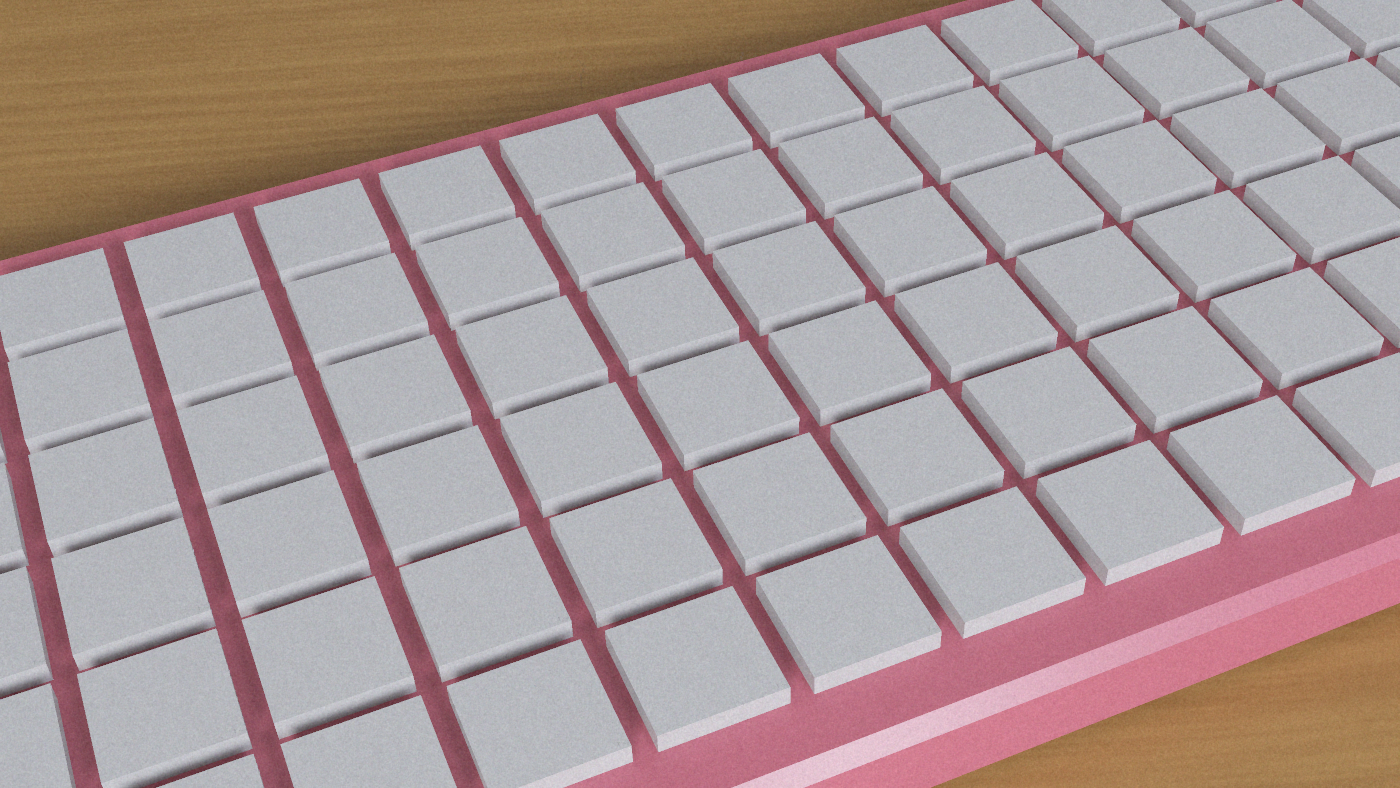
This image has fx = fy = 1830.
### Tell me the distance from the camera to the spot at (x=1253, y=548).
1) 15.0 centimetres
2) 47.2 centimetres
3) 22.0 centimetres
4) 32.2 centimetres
3

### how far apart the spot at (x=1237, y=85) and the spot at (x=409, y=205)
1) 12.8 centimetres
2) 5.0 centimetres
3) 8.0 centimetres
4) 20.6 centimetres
1

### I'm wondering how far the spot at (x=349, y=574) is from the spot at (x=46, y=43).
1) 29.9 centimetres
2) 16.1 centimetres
2

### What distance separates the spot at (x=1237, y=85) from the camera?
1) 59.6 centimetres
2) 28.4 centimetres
2

